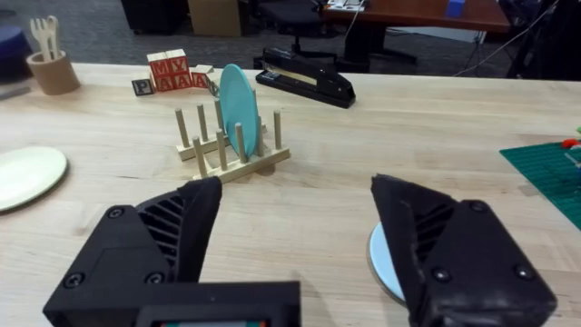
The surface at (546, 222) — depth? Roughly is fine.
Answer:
36 centimeters
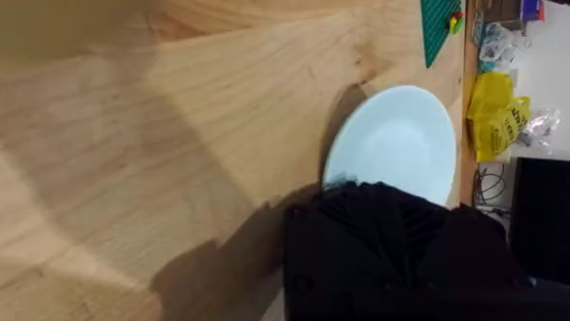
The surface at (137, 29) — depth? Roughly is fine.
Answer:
10 centimeters
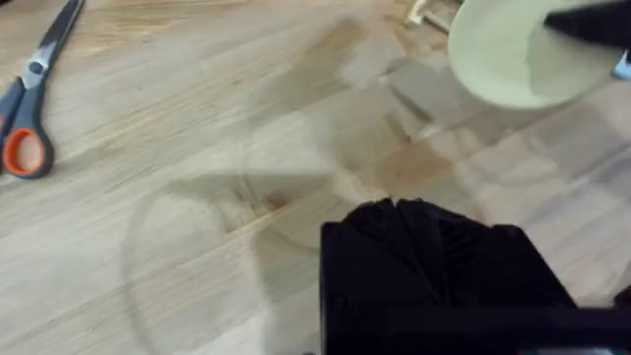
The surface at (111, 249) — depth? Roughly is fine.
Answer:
36 centimeters
